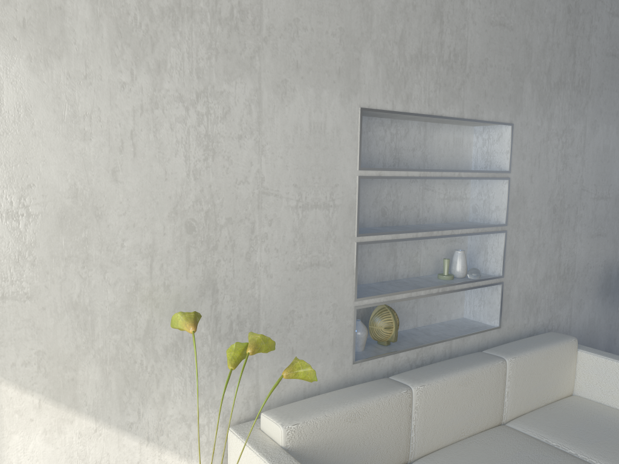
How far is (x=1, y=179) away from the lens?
1.35 meters

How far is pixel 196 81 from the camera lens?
1.61 meters

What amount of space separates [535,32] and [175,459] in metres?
2.39

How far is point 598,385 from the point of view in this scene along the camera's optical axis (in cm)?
255

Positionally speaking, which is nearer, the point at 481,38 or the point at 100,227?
the point at 100,227

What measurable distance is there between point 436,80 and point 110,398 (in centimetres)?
168

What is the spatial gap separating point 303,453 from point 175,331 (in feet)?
1.83

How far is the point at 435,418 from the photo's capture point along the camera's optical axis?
6.72 ft

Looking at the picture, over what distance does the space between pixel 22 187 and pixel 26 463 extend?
75 cm

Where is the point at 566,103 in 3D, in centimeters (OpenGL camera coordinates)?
(131, 66, -274)

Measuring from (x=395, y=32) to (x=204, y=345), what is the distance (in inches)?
52.9

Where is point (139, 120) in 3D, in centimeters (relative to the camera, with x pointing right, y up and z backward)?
(-48, 32, -153)

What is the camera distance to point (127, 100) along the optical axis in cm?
151

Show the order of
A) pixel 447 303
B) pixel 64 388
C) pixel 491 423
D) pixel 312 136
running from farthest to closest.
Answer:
pixel 447 303 → pixel 491 423 → pixel 312 136 → pixel 64 388

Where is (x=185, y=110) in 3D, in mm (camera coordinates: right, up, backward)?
(-372, 363, -1604)

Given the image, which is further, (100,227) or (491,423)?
(491,423)

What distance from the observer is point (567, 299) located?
2956mm

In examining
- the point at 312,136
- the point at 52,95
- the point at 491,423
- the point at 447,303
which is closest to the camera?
the point at 52,95

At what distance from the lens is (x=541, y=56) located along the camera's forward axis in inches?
102

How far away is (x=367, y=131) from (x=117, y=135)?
1128 mm

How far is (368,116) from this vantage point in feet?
7.50

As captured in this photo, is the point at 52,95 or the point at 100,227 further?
the point at 100,227

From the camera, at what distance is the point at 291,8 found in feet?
5.82
